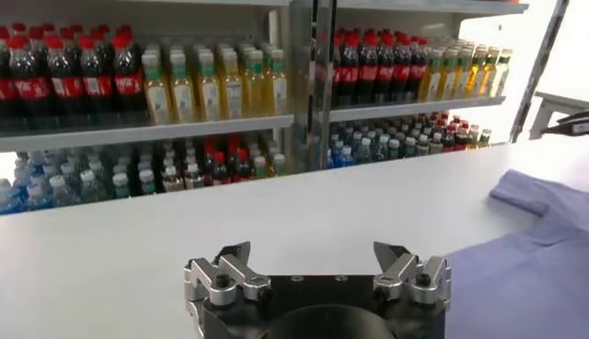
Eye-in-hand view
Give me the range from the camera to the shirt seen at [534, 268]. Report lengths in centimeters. 33 centimeters.
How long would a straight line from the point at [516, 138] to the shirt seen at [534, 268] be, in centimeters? 120 centimeters.
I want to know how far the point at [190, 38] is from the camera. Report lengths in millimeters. 1103 millimeters.
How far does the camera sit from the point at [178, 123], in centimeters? 90 centimeters.
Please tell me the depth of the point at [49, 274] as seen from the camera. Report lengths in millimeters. 295 millimeters.
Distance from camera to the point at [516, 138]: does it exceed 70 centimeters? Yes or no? Yes.
